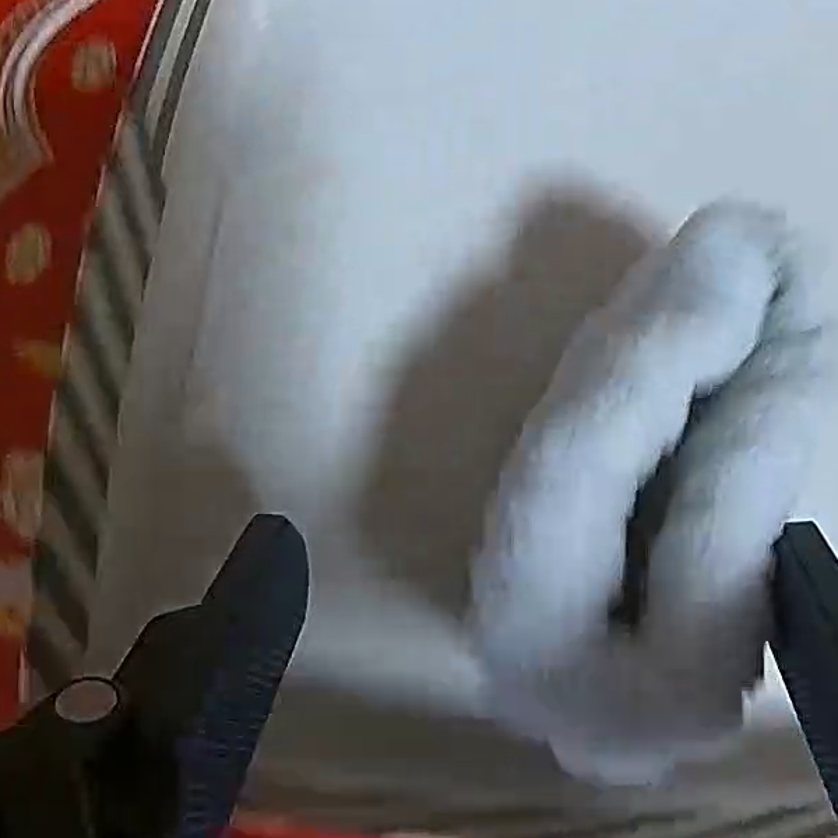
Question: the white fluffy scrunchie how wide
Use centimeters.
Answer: Around 3.8 centimeters.

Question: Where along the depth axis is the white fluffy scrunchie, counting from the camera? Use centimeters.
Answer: Around 11.2 centimeters.

